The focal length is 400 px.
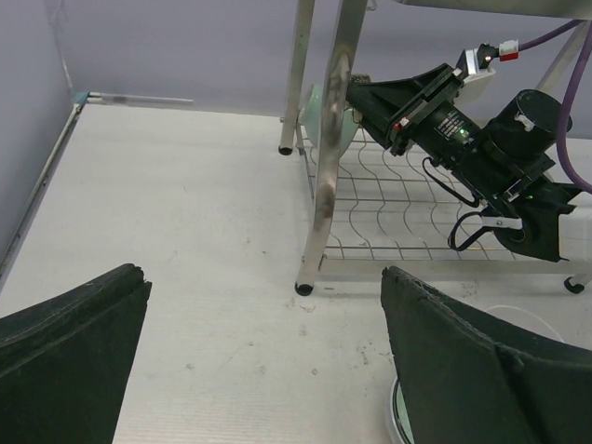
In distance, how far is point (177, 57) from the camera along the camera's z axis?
2.219 feet

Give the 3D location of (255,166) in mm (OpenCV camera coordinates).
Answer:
(-65, -89, 643)

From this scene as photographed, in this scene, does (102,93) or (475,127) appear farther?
(102,93)

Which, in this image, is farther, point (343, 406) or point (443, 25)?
point (443, 25)

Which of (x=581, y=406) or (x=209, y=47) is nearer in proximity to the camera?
(x=581, y=406)

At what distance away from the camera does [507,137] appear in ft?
1.31

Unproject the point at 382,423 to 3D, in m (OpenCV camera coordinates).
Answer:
(0.089, 0.211, 0.421)

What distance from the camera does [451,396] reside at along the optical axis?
3.50 inches

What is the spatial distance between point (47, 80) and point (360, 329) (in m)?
0.60

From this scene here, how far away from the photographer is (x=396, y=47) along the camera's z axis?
0.69 meters

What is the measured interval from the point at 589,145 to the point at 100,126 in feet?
2.99

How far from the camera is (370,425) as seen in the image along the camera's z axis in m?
0.42

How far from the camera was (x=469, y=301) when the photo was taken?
53.5 centimetres

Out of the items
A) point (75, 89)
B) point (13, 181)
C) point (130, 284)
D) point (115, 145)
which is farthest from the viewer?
point (75, 89)

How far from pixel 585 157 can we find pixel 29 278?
941mm

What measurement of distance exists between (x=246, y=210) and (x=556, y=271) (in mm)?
421

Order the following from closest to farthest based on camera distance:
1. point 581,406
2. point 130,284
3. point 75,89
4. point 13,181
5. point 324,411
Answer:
point 581,406, point 130,284, point 324,411, point 13,181, point 75,89

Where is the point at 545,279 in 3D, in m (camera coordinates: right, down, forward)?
(0.349, 0.081, 0.576)

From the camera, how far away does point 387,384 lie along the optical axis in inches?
17.64

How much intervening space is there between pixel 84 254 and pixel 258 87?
0.42 m

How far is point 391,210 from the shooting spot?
622mm

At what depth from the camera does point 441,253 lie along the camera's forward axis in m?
0.58

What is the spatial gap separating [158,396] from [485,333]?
400 mm
